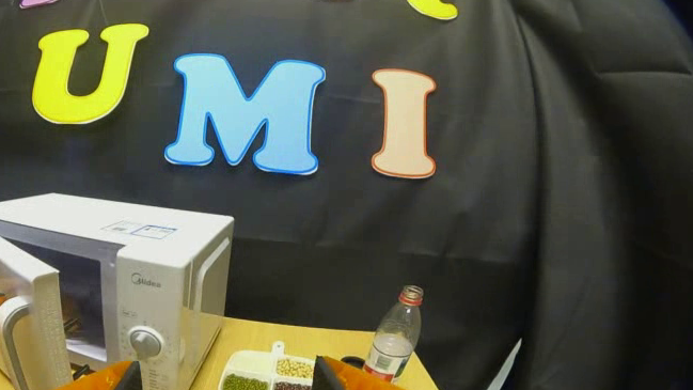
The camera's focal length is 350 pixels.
Give me the range from the camera to the white microwave oven near x=173, y=259.
1) 11.7 in
2) 16.8 in
3) 8.2 in
-> 1
Give me the range from the camera to the point at x=159, y=219.
1) 5.7 in
2) 10.2 in
3) 18.2 in
4) 32.3 in
-> 3
Give me the range from the camera to the point at x=372, y=135.
1) 29.9 in
2) 50.3 in
-> 1
Give me the range from the camera to the point at x=456, y=298.
1) 30.8 in
2) 51.2 in
-> 1
Give me the range from the camera to the point at x=243, y=128.
1) 9.0 in
2) 27.6 in
3) 15.8 in
-> 2
